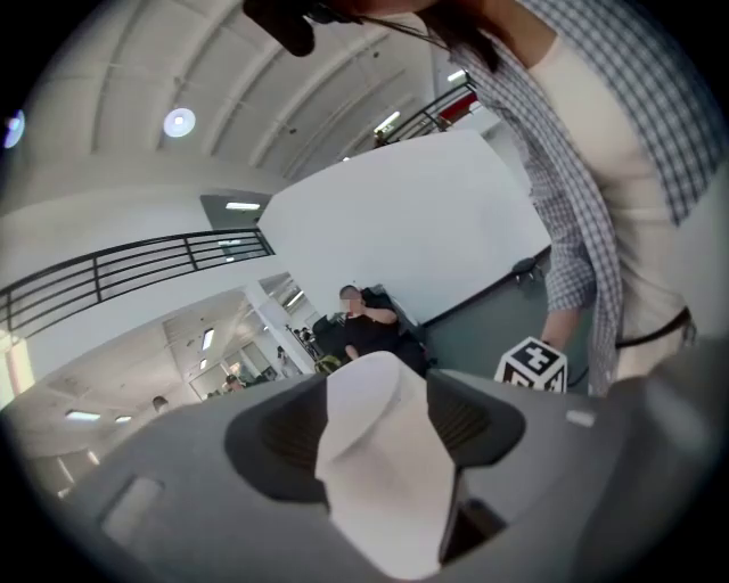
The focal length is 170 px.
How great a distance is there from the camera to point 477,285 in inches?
80.51

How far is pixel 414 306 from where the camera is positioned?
2.42 meters

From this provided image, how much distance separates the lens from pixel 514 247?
5.769ft

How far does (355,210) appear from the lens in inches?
91.31

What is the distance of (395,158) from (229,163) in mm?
3956

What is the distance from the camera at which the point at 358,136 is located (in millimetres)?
4051

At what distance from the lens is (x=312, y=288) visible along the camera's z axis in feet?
9.81

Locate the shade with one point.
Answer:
(382, 456)

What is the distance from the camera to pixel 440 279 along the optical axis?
7.204ft

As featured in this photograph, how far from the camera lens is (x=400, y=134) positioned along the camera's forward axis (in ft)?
8.80

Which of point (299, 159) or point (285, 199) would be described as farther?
point (299, 159)

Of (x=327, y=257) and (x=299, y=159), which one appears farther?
(x=299, y=159)

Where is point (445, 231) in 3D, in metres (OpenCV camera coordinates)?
(0.964, -0.741, 2.010)

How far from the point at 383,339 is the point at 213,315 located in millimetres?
3024

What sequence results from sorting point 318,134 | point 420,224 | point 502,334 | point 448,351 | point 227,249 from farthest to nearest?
point 318,134 → point 227,249 → point 420,224 → point 448,351 → point 502,334

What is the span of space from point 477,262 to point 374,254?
1.40 metres

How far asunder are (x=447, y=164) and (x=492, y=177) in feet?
1.96

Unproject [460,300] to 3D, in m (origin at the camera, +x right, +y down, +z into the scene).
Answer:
(1.238, 0.140, 2.176)
